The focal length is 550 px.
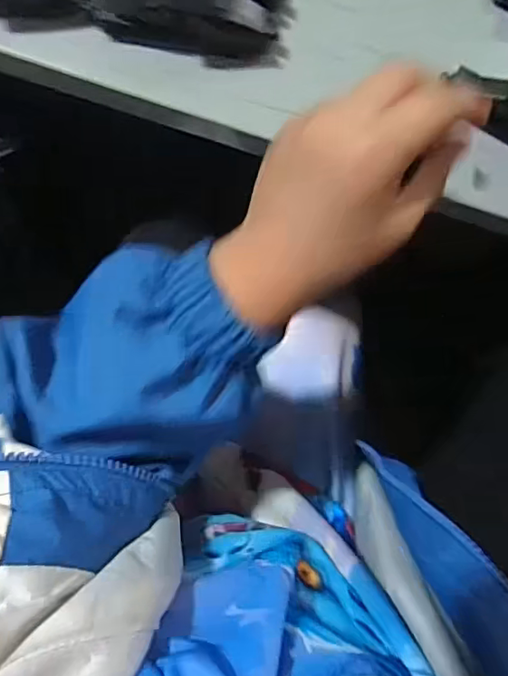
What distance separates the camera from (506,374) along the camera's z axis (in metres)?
0.413

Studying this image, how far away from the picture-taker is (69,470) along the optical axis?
0.609 feet

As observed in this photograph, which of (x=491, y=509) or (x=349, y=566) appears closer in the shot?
(x=349, y=566)

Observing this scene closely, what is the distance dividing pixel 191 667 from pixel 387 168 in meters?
0.156

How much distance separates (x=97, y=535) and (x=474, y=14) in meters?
0.289

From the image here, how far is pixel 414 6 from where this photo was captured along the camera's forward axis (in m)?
0.268

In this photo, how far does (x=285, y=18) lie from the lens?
0.830 feet

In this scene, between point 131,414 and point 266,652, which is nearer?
point 266,652

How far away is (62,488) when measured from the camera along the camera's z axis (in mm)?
177

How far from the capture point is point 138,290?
203 mm

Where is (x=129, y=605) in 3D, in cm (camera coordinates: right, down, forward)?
(-3.6, 7.6, 15.3)

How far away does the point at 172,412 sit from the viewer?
0.192 m

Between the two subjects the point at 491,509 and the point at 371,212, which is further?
the point at 491,509

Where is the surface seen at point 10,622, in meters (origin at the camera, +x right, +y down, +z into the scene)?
(-0.061, 0.072, 0.134)

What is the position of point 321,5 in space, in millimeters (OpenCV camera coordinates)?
(31, -155, 258)

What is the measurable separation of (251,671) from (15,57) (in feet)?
0.818

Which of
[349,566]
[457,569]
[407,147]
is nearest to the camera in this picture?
[407,147]

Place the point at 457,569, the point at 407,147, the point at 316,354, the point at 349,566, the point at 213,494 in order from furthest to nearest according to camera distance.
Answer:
the point at 316,354 → the point at 213,494 → the point at 349,566 → the point at 457,569 → the point at 407,147

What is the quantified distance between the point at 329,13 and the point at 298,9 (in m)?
0.015

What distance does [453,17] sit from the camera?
0.270 metres

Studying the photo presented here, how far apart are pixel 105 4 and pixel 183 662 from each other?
0.798 feet

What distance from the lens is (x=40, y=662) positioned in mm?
122

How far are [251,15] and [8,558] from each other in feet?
0.742
